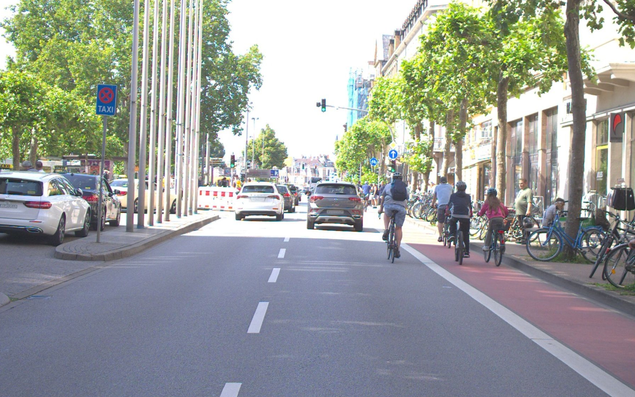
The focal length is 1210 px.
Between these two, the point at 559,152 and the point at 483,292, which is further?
the point at 559,152

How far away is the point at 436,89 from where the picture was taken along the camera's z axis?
135 feet

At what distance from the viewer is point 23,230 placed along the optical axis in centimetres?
2454

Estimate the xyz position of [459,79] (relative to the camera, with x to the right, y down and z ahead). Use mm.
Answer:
(4153, -3446, 35345)

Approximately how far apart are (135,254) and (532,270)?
7.69 meters

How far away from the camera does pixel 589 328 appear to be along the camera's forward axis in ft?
45.4

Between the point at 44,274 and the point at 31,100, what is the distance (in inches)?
1384

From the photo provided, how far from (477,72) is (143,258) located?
1477 centimetres

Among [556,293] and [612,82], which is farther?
[612,82]

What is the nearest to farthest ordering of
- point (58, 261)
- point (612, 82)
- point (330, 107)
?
point (58, 261)
point (612, 82)
point (330, 107)

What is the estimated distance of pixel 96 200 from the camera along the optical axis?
99.4ft

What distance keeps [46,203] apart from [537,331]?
13622mm

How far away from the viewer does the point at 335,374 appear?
31.6 ft

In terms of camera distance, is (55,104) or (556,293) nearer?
(556,293)

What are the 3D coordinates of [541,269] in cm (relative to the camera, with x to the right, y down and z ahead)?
(414, 130, 2235)

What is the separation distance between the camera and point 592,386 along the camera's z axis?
9639 millimetres

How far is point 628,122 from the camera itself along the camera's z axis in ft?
122

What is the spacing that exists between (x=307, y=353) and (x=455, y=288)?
7.82 metres

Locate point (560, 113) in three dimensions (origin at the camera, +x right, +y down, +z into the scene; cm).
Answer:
(1001, -348, 4986)

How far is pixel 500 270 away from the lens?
2342cm

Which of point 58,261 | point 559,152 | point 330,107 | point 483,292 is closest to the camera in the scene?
point 483,292

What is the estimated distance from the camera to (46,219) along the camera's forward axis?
24.4m

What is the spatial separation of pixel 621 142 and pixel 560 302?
69.4 ft
